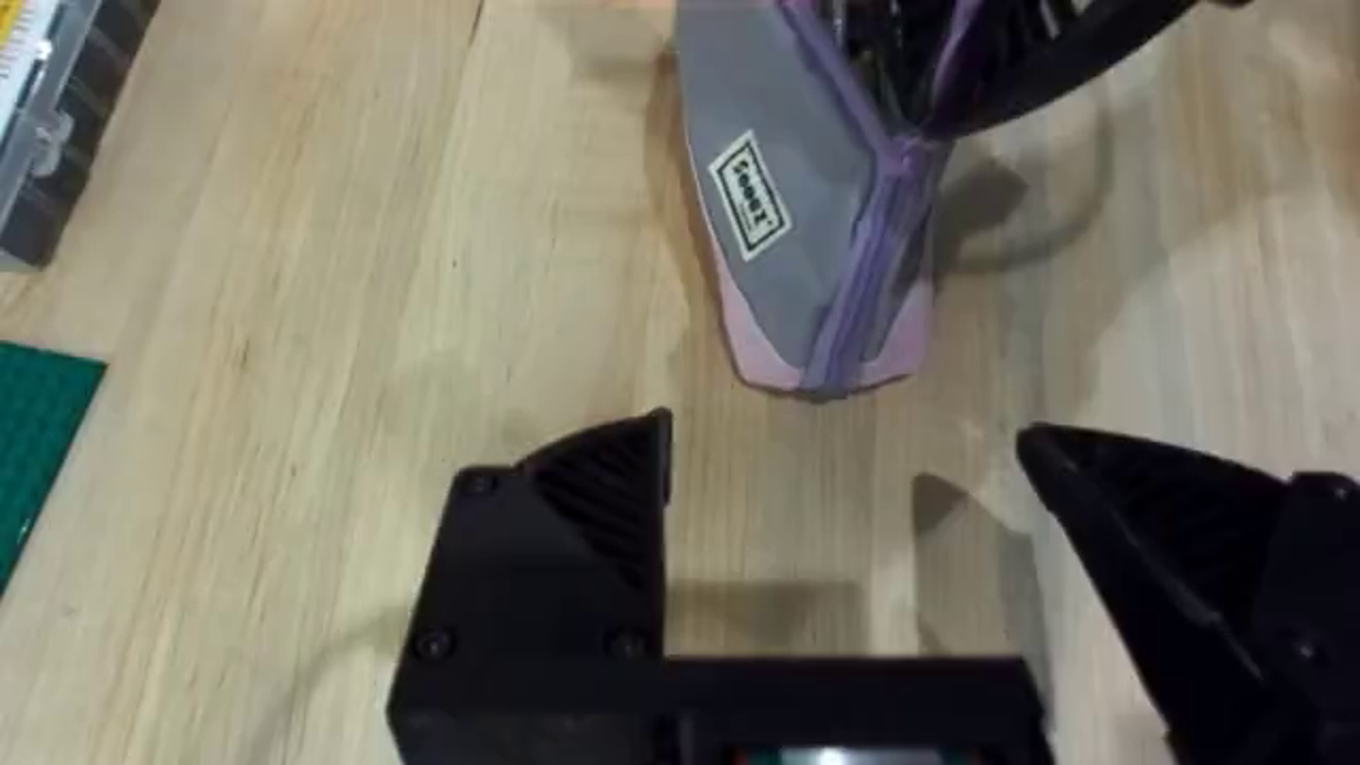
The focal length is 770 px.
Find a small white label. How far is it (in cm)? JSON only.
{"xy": [757, 213], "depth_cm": 25.4}
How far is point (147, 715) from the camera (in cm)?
25.0
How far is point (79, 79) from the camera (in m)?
0.302
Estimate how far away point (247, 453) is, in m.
0.278
